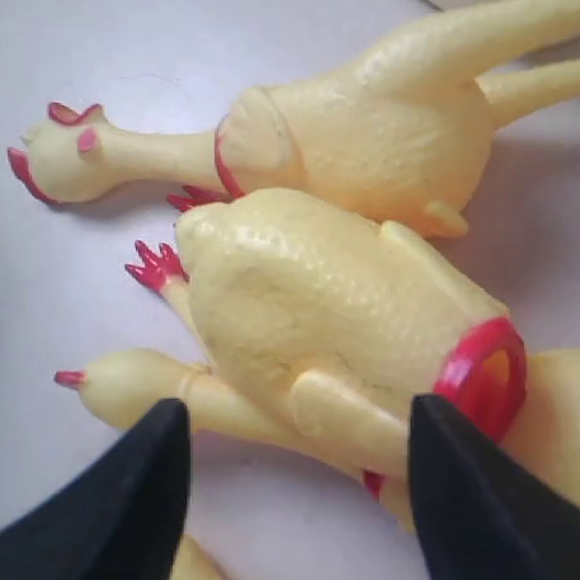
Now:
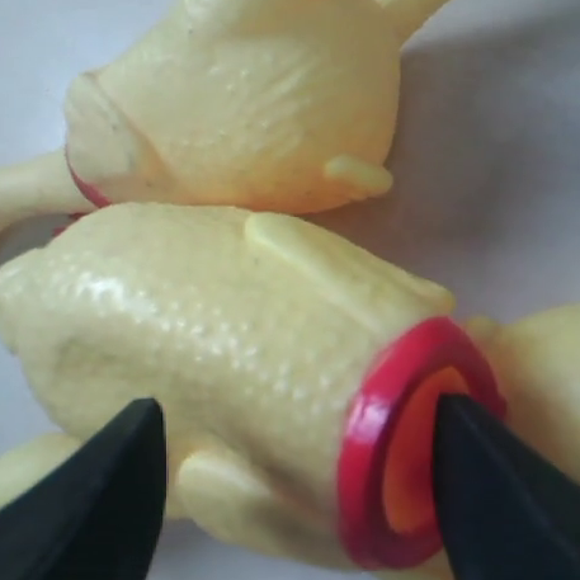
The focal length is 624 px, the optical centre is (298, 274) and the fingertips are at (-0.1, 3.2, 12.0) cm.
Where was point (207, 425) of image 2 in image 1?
[335, 348]
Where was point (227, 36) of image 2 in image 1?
[391, 96]
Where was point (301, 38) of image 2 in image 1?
[441, 111]
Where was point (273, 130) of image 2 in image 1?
[402, 168]
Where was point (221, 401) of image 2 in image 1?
[357, 332]
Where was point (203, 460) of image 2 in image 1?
[321, 373]
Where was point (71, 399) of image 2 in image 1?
[230, 310]
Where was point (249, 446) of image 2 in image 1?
[367, 366]
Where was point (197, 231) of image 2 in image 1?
[349, 220]
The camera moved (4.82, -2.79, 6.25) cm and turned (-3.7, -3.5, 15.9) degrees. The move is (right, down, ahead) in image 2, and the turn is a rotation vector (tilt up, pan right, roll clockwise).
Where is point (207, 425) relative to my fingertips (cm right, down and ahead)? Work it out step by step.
Match in image 1: (335, 348)
Lens distortion: small
Corrected for the turn = (335, 348) rotated by (3.7, 3.5, -15.9) degrees = (386, 290)
Disparity in x = 386 − 207 = 179 px
Pixels from centre = 386 − 298 = 88 px
Depth = (focal length × move right − pixels from centre × move ahead) / disparity = (624 × 4.82 − 88 × 6.25) / 179 = (3007.68 − 550) / 179 = 2457.68 / 179 = 13.7 cm
Right of the camera = (x − centre x) × depth / focal length = (207 − 298) × 13.7 / 624 = -2.0 cm
Down from the camera = (y − centre y) × depth / focal length = (425 − 274) × 13.7 / 624 = 3.3 cm
Offset = (right, down, depth) − fingertips = (-2.0, 3.3, 13.7) − (-0.1, 3.2, 12.0) = (-1.9, 0.1, 1.7) cm
Is that point where the fingertips would close? no
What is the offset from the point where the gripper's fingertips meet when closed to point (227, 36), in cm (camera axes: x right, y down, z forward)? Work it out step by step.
Match in image 1: (391, 96)
Lens distortion: small
Corrected for the turn = (391, 96) rotated by (3.7, 3.5, -15.9) degrees = (372, 25)
Disparity in x = 372 − 227 = 145 px
Pixels from centre = 372 − 298 = 74 px
Depth = (focal length × move right − pixels from centre × move ahead) / disparity = (624 × 4.82 − 74 × 6.25) / 145 = (3007.68 − 462.5) / 145 = 2545.18 / 145 = 17.6 cm
Right of the camera = (x − centre x) × depth / focal length = (227 − 298) × 17.6 / 624 = -2.0 cm
Down from the camera = (y − centre y) × depth / focal length = (36 − 274) × 17.6 / 624 = -6.7 cm
Offset = (right, down, depth) − fingertips = (-2.0, -6.7, 17.6) − (-0.1, 3.2, 12.0) = (-1.9, -9.9, 5.6) cm
Is that point where the fingertips would close? no
